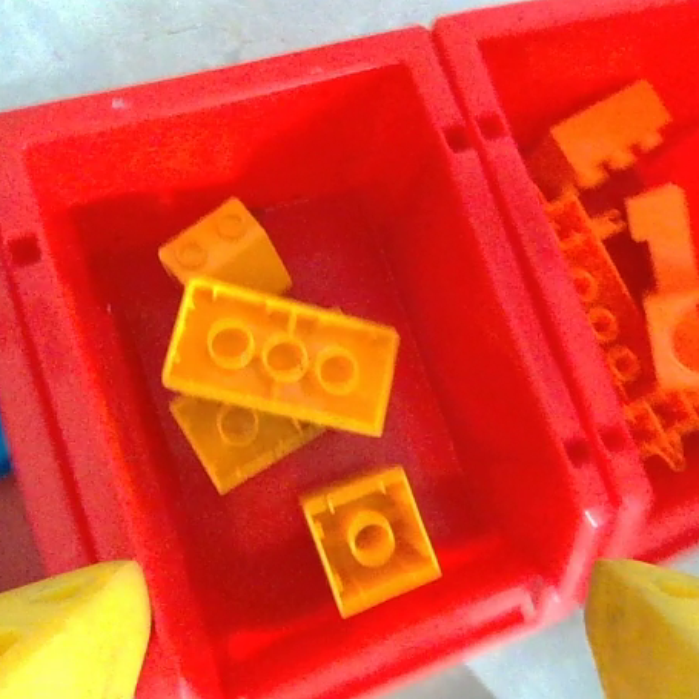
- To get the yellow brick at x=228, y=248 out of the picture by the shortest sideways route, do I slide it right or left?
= left
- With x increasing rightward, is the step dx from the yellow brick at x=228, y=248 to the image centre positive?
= yes
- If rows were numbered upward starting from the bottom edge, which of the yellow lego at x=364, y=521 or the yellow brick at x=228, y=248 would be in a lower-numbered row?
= the yellow lego
